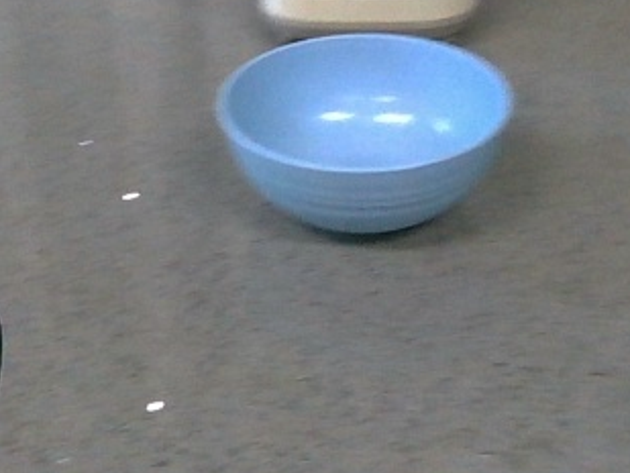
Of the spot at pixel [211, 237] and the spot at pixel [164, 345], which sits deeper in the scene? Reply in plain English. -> The spot at pixel [211, 237] sits farther back.
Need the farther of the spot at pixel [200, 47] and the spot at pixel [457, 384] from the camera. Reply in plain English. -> The spot at pixel [200, 47], it's more distant.
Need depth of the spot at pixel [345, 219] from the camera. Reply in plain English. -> The spot at pixel [345, 219] sits about 14.1 inches away.
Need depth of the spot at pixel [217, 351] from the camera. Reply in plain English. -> It's about 12.8 inches away.
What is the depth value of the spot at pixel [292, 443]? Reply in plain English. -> The spot at pixel [292, 443] sits about 11.4 inches away.
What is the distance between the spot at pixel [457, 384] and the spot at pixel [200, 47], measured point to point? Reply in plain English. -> Around 13.7 inches, point to point.
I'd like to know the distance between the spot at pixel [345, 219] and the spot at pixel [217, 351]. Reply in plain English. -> About 3.2 inches apart.
